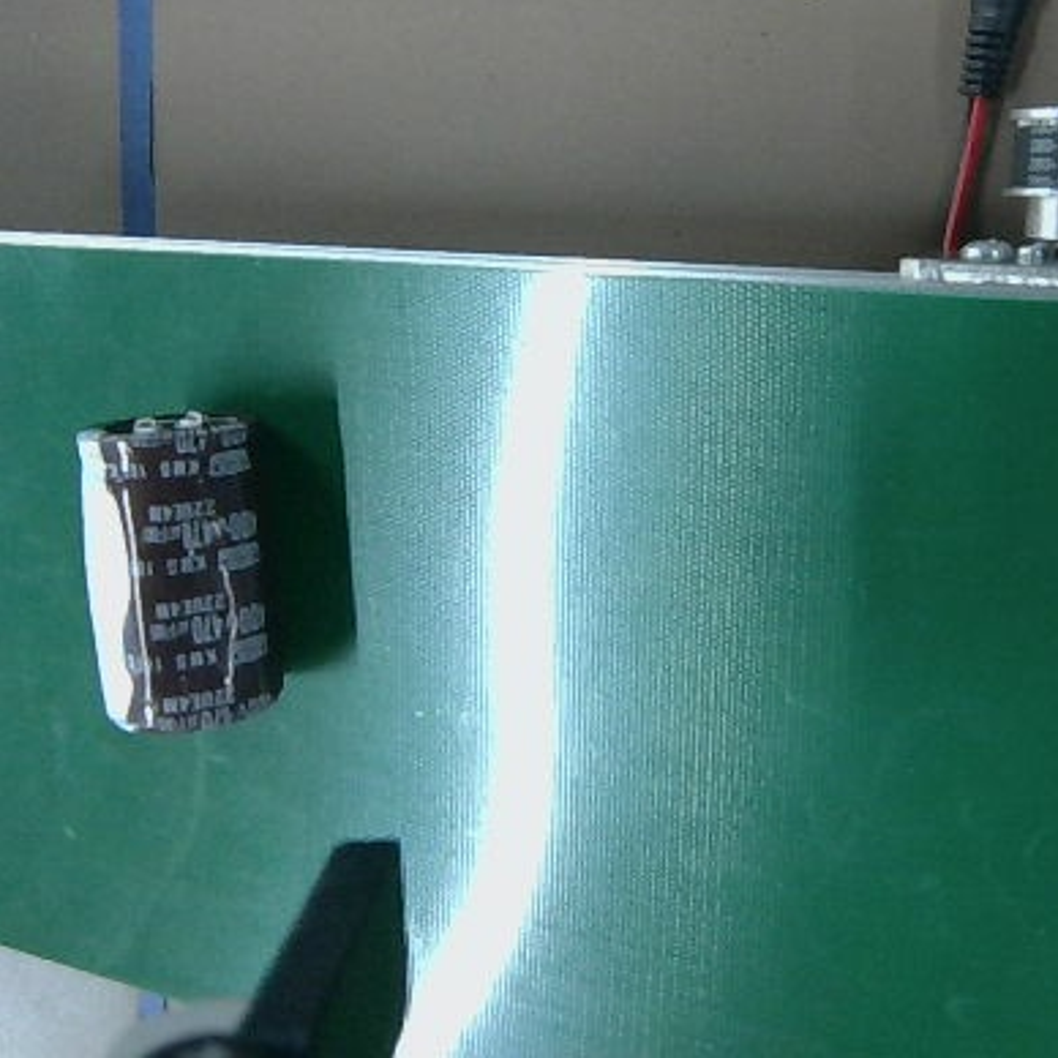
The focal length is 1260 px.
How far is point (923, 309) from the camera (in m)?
0.190
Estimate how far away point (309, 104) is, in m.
0.297
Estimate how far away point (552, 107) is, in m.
0.277
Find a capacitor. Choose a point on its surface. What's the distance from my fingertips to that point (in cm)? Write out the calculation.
Where the fingertips would meet: pixel (753, 869), depth ≈ 16.0 cm
Capacitor: pixel (189, 661), depth ≈ 21.9 cm
Ahead = object depth - fingertip depth = 21.9 - 16.0 = 5.9 cm
Right of the fingertips ≈ -9.4 cm
Down from the fingertips ≈ -1.4 cm
Total distance = √(ahead² + right² + down²) = √(5.9² + (-9.4)² + (-1.4)²) = 11.2 cm
